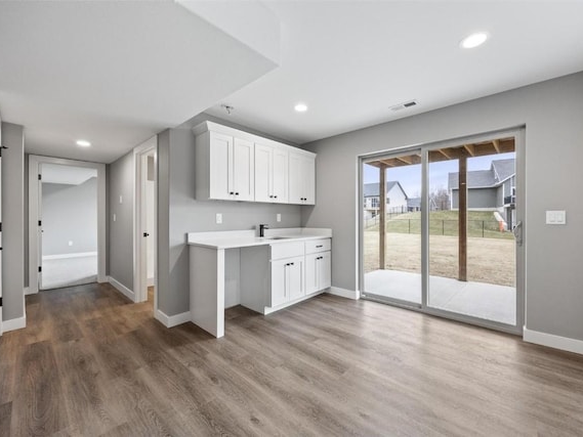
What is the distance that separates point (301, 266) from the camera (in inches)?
144

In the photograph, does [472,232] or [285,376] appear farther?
[472,232]

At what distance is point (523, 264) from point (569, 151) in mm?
1117

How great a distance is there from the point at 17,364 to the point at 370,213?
407 centimetres

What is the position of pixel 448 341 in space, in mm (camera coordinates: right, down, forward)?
(1522, 1190, 2555)

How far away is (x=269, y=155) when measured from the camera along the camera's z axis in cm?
368

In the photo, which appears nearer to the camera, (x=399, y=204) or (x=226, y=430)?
(x=226, y=430)

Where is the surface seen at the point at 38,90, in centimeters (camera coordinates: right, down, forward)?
(-200, -102, 217)

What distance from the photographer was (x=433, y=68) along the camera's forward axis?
2253 millimetres

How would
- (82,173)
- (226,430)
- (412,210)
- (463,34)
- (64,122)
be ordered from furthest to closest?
1. (82,173)
2. (412,210)
3. (64,122)
4. (463,34)
5. (226,430)

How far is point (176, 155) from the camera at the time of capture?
3140mm

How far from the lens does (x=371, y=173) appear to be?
3977 mm

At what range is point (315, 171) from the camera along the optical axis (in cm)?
442

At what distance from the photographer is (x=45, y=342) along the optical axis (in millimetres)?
2693

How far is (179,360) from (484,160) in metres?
3.69

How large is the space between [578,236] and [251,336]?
3.13 metres

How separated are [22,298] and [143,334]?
59.4 inches

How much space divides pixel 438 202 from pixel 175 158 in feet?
10.5

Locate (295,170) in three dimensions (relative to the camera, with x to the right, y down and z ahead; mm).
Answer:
(69, -733, 4066)

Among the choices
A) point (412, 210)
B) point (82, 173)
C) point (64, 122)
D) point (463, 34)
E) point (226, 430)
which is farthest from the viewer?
point (82, 173)

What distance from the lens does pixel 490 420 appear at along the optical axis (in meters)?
1.56

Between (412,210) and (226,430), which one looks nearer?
(226,430)

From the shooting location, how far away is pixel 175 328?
9.89 feet
